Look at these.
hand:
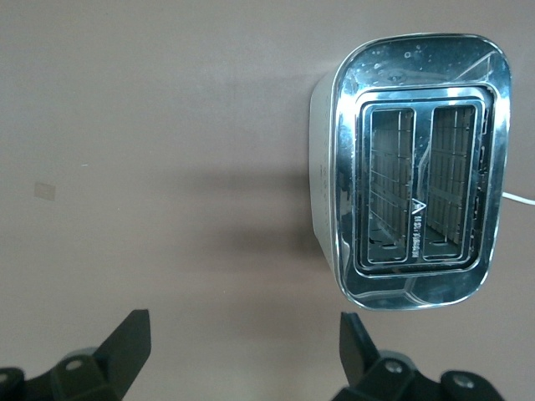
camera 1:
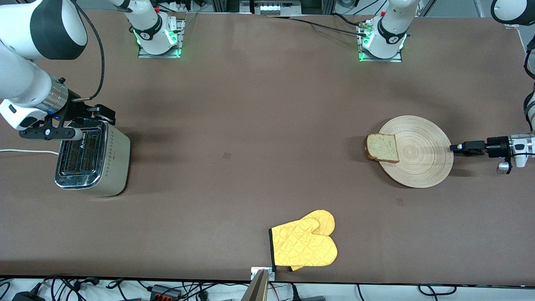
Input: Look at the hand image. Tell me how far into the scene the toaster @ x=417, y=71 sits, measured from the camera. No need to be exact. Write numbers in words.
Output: Two hundred sixty-two millimetres.
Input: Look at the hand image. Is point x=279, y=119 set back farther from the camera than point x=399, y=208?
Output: Yes.
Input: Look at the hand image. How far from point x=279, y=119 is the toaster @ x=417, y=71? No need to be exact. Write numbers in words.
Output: Two hundred sixteen millimetres.
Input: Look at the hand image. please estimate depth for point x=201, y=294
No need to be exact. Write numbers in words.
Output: Five hundred ten millimetres.
